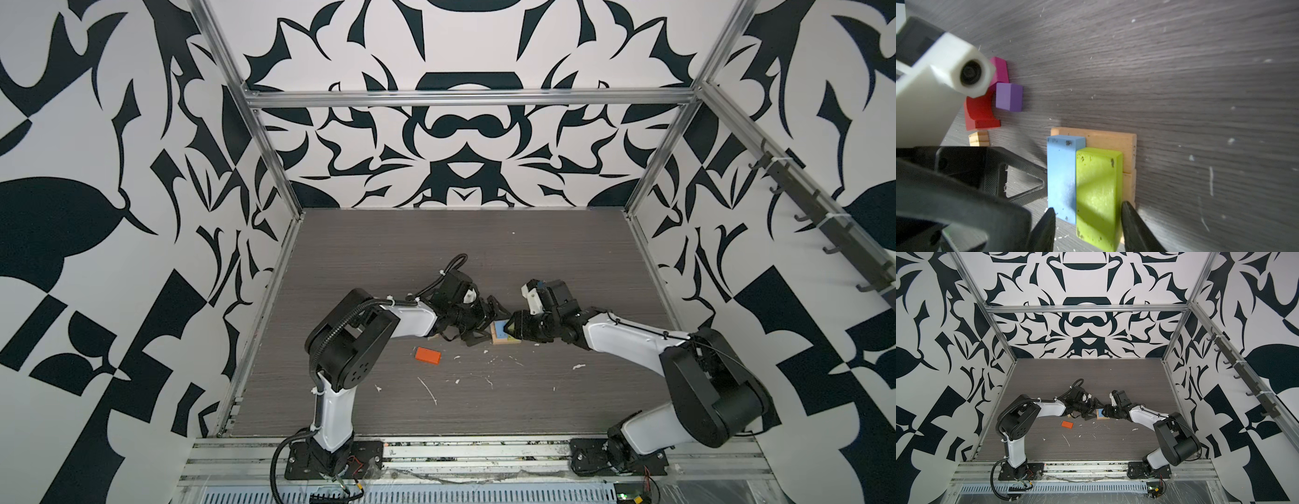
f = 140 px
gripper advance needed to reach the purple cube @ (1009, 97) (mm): 94
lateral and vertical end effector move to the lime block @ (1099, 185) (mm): right by 7, up by 15
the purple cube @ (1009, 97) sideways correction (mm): left by 87
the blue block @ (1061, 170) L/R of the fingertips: left
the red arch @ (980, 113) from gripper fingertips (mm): 188
